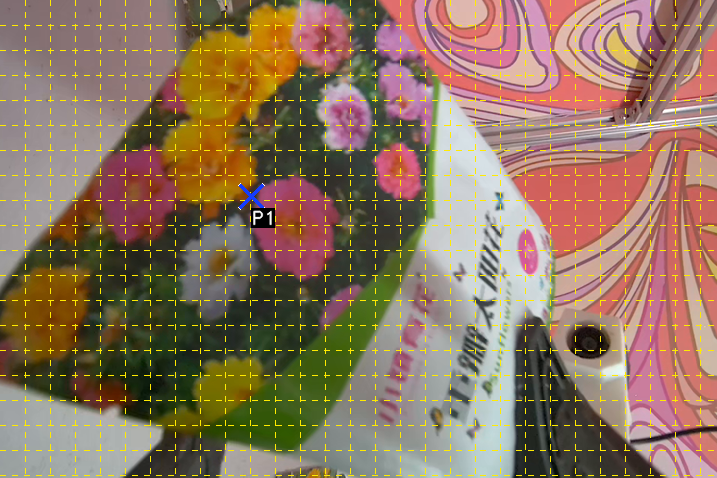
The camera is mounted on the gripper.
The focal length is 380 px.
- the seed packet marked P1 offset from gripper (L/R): left: 3 cm
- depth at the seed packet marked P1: 8 cm
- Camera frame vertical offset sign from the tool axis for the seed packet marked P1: up
